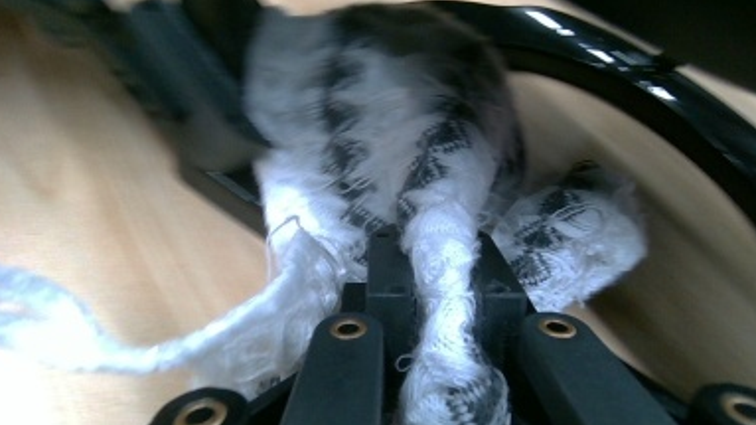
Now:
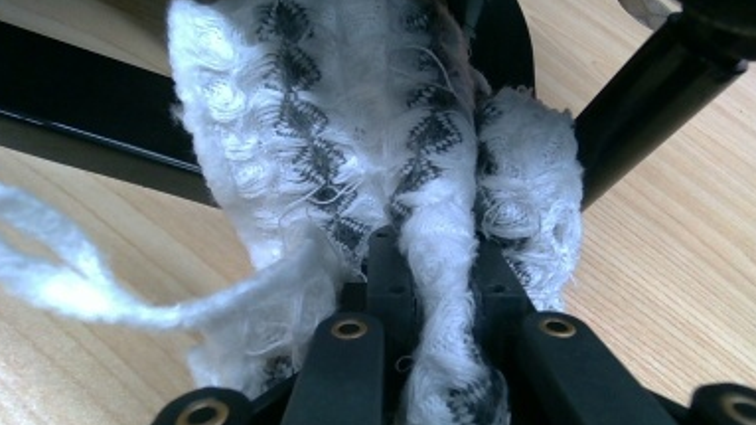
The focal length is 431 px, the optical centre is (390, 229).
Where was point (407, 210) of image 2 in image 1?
moved
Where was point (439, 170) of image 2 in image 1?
moved
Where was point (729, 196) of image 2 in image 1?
out of view
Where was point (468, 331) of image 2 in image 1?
moved
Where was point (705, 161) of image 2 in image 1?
out of view
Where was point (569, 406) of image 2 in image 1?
on the gripper
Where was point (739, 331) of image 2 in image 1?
out of view
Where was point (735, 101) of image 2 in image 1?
out of view
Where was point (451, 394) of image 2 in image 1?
moved
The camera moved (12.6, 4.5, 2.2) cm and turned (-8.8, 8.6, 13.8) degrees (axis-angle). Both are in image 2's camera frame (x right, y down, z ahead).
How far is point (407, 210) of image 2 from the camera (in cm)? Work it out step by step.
In image 1: it moved, so can't triangulate
Depth ~ 8.8 cm
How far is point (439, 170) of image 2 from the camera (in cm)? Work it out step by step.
In image 1: it moved, so can't triangulate
Depth ~ 8.8 cm
